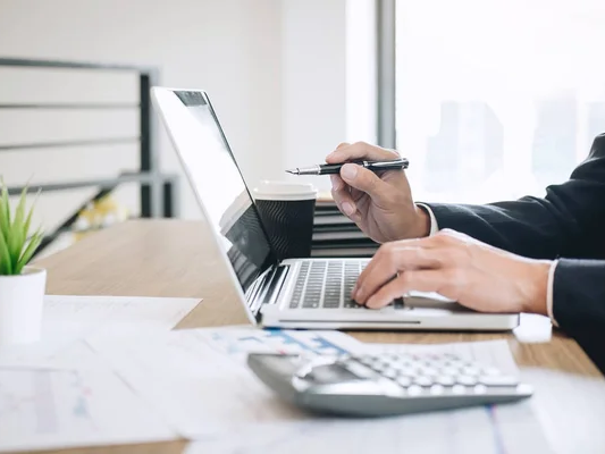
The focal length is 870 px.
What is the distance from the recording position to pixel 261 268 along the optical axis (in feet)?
3.34

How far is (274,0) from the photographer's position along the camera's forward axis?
3.09 metres

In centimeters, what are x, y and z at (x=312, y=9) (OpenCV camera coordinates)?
(3, -73, 292)

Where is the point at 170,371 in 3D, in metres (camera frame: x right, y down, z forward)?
(-0.11, 0.12, 0.70)

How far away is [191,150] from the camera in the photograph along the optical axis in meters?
0.89

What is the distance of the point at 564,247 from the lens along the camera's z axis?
50.6 inches

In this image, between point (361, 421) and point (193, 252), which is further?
point (193, 252)

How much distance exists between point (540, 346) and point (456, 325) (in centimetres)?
8

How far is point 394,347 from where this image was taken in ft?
2.51

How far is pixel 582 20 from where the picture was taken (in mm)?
2859

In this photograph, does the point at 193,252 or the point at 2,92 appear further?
the point at 2,92

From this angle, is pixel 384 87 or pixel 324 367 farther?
pixel 384 87

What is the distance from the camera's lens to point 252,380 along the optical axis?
66 cm

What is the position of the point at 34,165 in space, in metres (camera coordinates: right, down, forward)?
(-1.07, -0.25, 3.48)

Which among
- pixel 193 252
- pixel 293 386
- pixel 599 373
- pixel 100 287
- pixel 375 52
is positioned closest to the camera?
pixel 293 386

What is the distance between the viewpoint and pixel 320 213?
1.45m

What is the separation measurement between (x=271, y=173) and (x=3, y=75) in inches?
45.9

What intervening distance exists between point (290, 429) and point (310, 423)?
0.06 feet

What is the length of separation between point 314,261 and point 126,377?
0.49 m

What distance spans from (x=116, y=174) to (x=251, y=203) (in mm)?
2397

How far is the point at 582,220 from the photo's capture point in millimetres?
1296

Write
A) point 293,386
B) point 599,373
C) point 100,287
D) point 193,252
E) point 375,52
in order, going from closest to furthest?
point 293,386, point 599,373, point 100,287, point 193,252, point 375,52

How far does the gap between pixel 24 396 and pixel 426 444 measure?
0.97 ft
